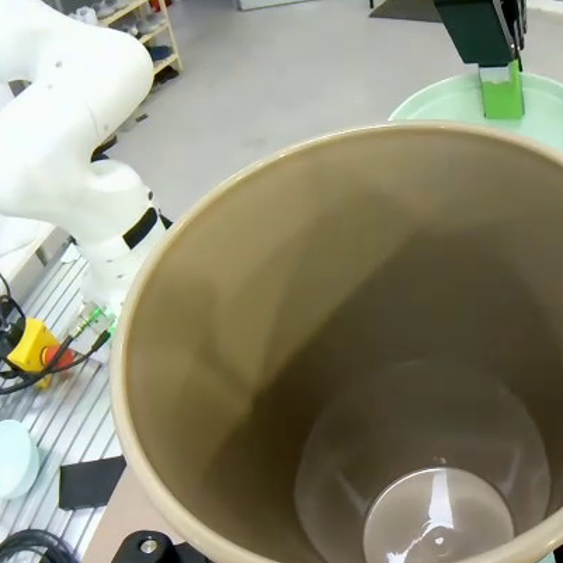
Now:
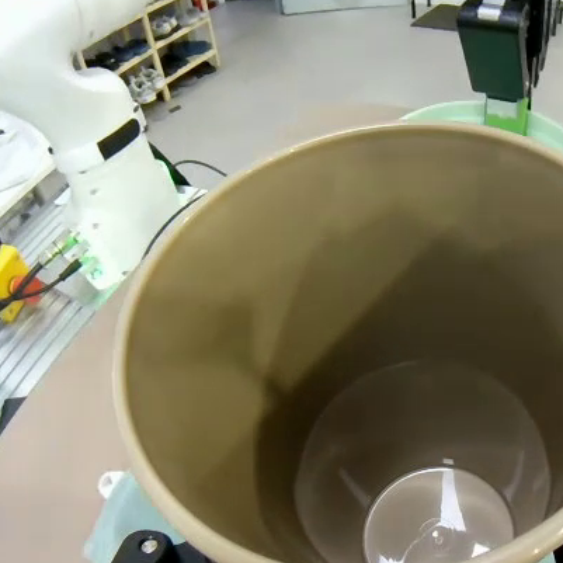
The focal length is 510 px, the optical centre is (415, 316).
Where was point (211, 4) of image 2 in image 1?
[168, 5]
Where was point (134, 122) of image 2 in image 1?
[151, 211]
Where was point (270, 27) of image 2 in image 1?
[229, 24]
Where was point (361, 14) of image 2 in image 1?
[319, 6]
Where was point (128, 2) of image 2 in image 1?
[132, 97]
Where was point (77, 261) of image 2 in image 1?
[106, 332]
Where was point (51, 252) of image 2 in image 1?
[79, 325]
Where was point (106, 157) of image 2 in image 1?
[131, 247]
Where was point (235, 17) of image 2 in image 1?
[192, 16]
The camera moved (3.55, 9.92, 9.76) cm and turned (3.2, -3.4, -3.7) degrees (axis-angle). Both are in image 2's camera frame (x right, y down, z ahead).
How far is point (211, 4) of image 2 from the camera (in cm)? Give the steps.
Same point in image 1: (168, 5)
Lens distortion: too large to triangulate
Estimated depth ≈ 398.0 cm
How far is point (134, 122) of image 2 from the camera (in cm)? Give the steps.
Same point in image 1: (151, 211)
Lens distortion: too large to triangulate
Estimated depth ≈ 47.8 cm
